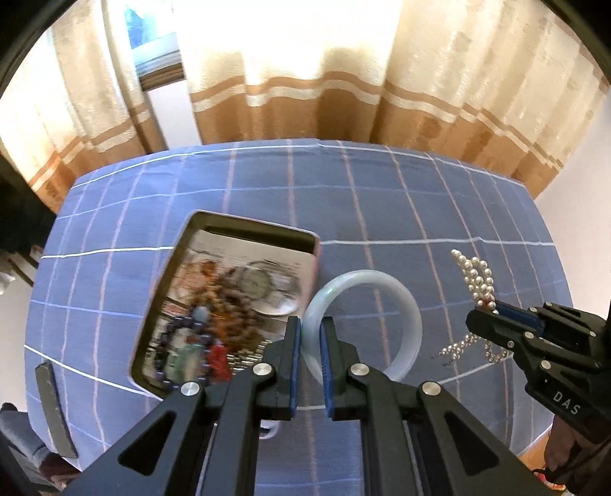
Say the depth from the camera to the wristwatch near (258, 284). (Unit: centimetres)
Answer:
23.2cm
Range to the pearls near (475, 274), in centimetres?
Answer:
13.1cm
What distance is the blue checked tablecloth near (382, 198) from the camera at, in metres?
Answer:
0.320m
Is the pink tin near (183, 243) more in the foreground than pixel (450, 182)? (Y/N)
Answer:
Y
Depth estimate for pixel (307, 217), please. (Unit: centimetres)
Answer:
29.6cm
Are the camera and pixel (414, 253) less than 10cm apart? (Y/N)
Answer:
N
